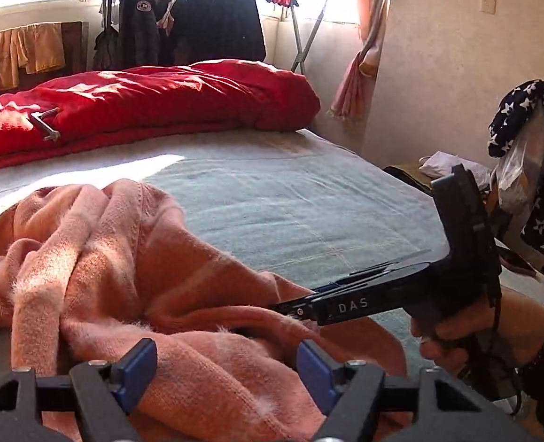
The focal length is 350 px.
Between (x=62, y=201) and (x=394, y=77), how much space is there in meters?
1.931

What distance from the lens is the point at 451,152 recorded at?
159.5 centimetres

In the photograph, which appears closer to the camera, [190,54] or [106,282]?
[106,282]

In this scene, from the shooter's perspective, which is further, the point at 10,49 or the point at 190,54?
the point at 190,54

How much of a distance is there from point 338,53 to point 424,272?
2320 millimetres

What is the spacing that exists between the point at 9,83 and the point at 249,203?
1566 mm

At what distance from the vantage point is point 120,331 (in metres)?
0.187

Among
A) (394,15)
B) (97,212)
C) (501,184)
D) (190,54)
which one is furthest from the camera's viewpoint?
(190,54)

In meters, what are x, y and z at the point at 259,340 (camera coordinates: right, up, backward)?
(-0.008, -0.083, -0.234)

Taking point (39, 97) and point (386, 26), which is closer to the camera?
point (39, 97)

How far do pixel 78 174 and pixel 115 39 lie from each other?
1.468 meters

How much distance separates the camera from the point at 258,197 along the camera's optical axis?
0.552m

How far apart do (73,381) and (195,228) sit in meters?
0.365

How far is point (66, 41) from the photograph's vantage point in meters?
1.385

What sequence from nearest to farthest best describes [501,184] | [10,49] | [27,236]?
[27,236], [501,184], [10,49]

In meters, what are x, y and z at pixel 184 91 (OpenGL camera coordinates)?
(-0.201, 0.318, -0.793)

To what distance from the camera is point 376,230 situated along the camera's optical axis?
530 mm

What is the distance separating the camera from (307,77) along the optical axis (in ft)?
8.134

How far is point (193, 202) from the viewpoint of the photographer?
506 mm

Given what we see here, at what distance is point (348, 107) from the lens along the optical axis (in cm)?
215.3

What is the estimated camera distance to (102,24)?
179.3 cm

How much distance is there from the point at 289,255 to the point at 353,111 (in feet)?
6.407

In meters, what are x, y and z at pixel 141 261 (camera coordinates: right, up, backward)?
(-0.103, -0.031, -0.264)
